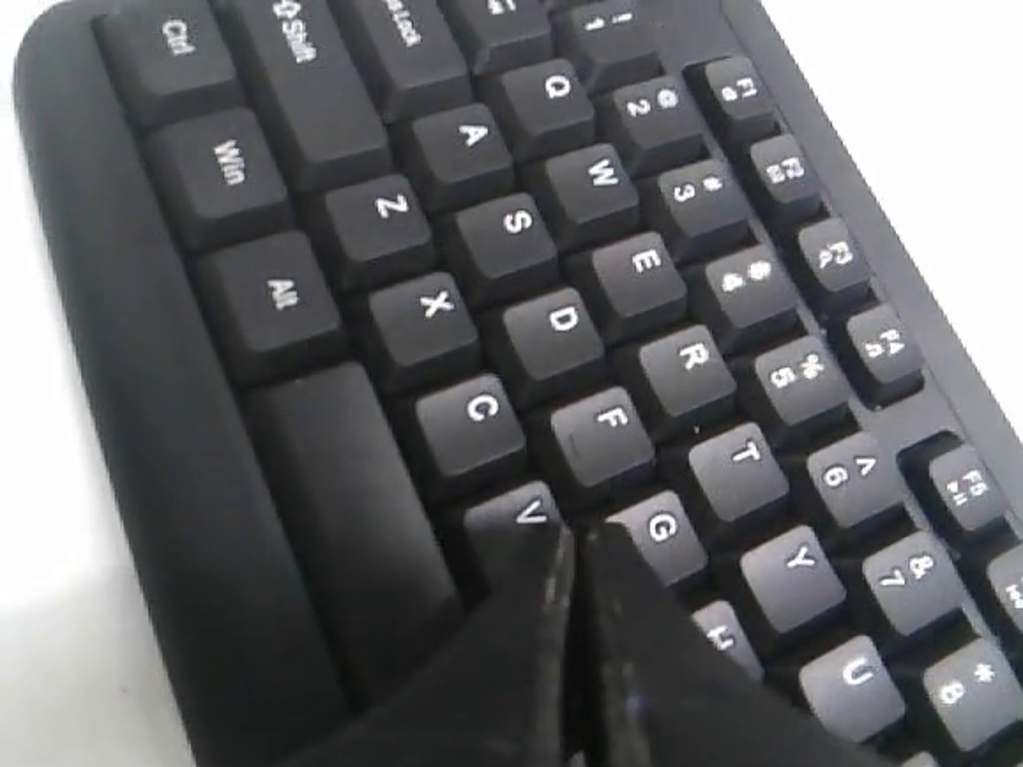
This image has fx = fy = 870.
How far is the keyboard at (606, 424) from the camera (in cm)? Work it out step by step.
Physical size: about 15.5 cm
Endpoints: (98, 424), (1007, 424)
Apparent size = 1007 - 98 = 909 px
Distance = focal length * physical size / apparent size = 870 * 15.5 / 909 = 14.8 cm
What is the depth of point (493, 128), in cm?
15.4
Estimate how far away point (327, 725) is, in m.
0.12
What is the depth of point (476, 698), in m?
0.07
